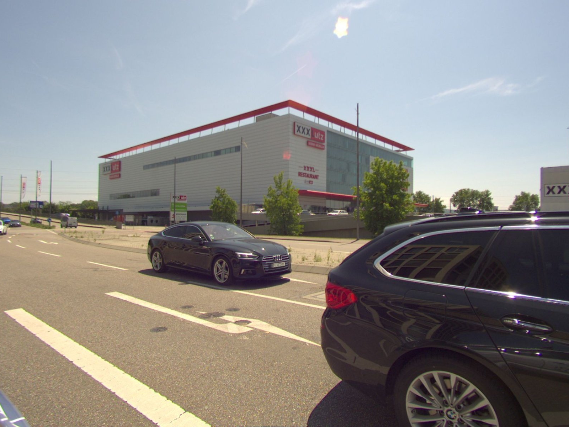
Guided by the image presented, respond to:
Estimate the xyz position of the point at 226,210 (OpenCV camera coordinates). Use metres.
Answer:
(-8.24, -0.49, 50.22)

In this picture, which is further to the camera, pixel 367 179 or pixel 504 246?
pixel 367 179

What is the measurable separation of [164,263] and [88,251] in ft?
31.7

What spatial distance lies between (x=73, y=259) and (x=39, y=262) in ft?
4.16

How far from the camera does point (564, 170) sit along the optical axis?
30.2 m

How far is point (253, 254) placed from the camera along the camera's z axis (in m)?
7.48

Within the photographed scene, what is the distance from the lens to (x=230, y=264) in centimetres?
758

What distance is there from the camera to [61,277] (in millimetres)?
8894

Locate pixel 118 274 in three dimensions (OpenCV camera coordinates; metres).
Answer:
(-4.45, 1.59, 9.33)

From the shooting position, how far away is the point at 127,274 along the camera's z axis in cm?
948

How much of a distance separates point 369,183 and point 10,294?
30158mm

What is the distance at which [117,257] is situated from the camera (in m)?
13.9

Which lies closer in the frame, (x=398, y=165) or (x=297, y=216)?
(x=398, y=165)

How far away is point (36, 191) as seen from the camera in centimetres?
7220

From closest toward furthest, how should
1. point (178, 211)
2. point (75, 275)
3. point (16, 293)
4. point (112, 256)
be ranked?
point (16, 293), point (75, 275), point (112, 256), point (178, 211)

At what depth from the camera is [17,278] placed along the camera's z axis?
28.0 ft

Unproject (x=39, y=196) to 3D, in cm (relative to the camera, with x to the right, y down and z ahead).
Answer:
(-5115, -336, 7197)

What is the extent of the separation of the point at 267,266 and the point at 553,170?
3296cm

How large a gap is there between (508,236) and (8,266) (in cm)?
1335

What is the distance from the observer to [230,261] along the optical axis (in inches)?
299

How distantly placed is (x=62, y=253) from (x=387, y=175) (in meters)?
28.9

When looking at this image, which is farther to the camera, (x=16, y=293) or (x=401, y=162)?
(x=401, y=162)

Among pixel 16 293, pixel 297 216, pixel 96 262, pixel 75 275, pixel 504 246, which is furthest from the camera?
pixel 297 216
